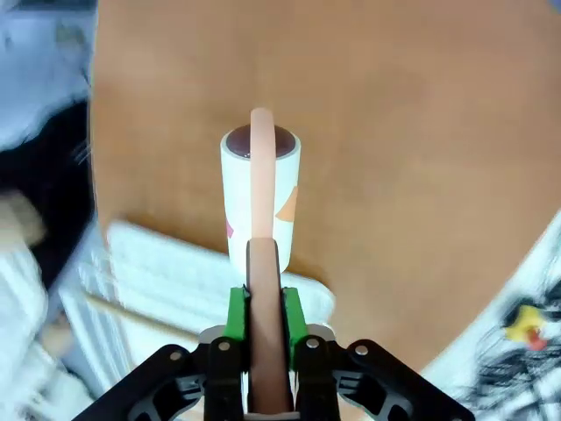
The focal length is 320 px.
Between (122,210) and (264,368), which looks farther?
(122,210)

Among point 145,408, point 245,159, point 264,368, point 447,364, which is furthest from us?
point 447,364

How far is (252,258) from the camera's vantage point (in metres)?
0.151

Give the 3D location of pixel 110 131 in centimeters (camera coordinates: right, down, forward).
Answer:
(-20.0, -10.1, 32.4)

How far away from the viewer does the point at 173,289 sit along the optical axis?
0.468 m

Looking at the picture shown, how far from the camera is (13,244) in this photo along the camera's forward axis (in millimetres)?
427

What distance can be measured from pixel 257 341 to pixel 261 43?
0.249m

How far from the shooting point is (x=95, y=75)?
0.932ft

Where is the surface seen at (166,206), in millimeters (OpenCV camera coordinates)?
(-143, -14, 379)

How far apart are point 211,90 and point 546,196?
1.340 feet

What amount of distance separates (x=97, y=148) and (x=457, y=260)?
0.478m

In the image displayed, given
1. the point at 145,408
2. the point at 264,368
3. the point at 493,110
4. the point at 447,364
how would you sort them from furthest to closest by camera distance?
the point at 447,364, the point at 493,110, the point at 264,368, the point at 145,408

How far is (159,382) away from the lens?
8.4cm

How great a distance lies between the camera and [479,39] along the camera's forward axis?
8.54 inches

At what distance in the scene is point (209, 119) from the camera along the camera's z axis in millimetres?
306

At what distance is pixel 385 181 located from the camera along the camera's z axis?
320 mm

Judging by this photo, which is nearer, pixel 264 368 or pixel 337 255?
pixel 264 368

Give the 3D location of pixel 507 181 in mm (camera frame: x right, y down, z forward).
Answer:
(258, -41, 292)

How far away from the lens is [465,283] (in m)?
0.388

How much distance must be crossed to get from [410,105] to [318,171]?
11.6 cm

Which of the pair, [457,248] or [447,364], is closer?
[457,248]

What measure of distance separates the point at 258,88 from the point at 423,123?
0.163 m

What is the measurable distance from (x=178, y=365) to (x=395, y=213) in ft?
0.994
